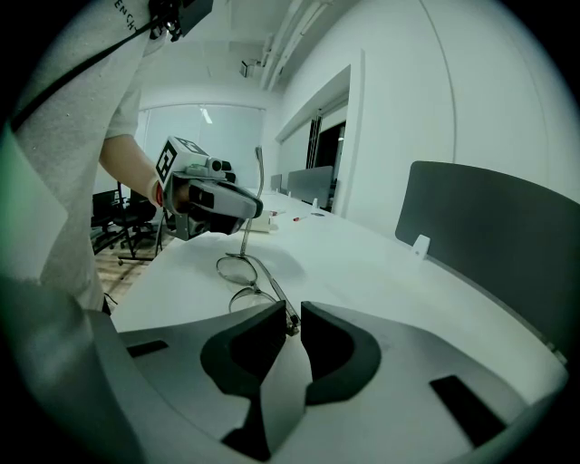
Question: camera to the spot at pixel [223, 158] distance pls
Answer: 2.31 meters

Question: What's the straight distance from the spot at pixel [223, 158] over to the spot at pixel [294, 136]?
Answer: 1.43 meters

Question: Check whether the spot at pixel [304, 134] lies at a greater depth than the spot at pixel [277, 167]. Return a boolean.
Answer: False

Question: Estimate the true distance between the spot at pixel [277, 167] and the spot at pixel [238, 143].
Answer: 0.91 meters

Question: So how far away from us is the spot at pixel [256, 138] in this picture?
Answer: 2.35 meters

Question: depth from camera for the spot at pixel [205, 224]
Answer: 0.21 meters

